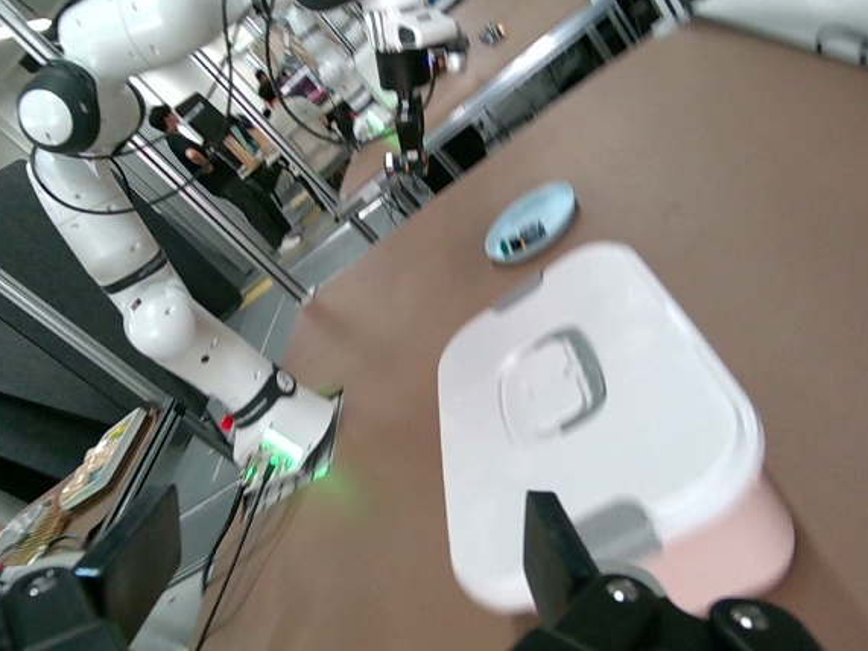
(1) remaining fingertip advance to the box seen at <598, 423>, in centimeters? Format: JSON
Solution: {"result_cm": 26.9}
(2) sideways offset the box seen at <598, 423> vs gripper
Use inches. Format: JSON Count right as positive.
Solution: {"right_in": 6.5}
